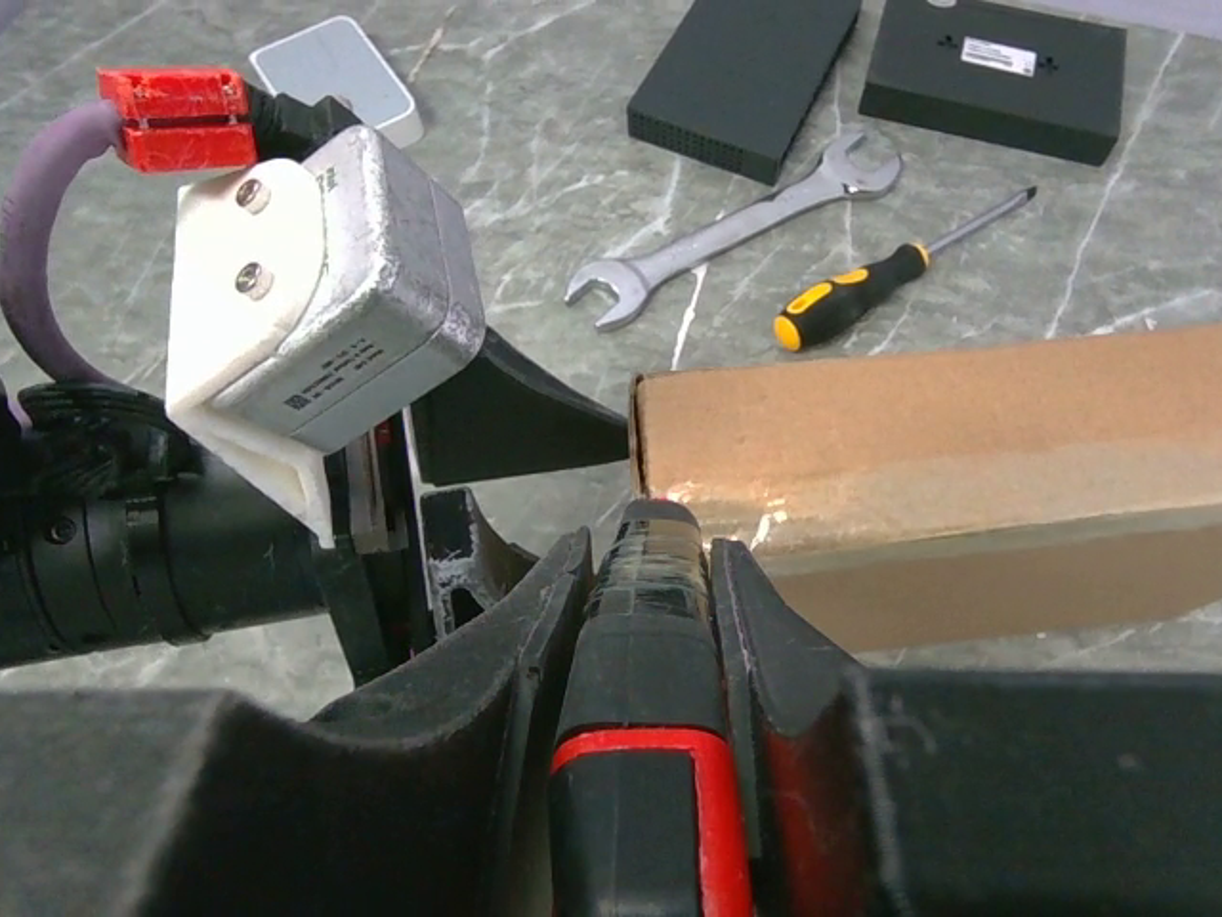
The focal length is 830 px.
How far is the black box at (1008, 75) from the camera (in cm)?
51.7
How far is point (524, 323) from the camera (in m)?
0.466
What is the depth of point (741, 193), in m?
0.507
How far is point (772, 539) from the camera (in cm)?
22.7
